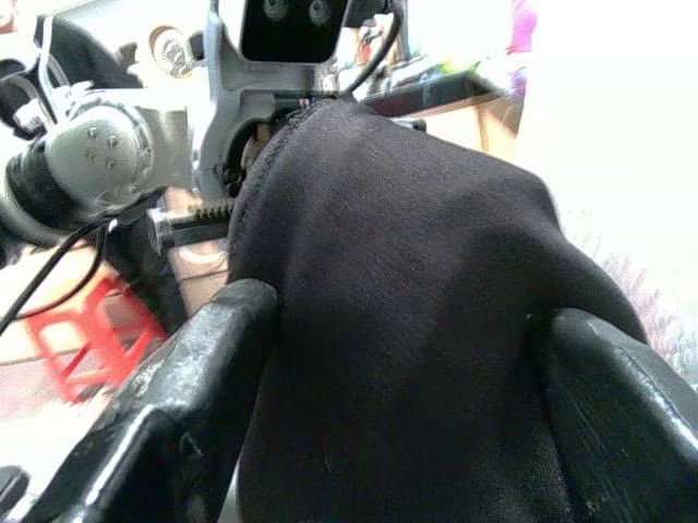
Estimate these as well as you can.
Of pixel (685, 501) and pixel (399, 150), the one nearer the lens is pixel (685, 501).
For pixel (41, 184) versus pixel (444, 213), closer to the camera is pixel (444, 213).
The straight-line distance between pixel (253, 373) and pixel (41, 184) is 9.1 inches.
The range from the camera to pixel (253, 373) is 3.3 inches.
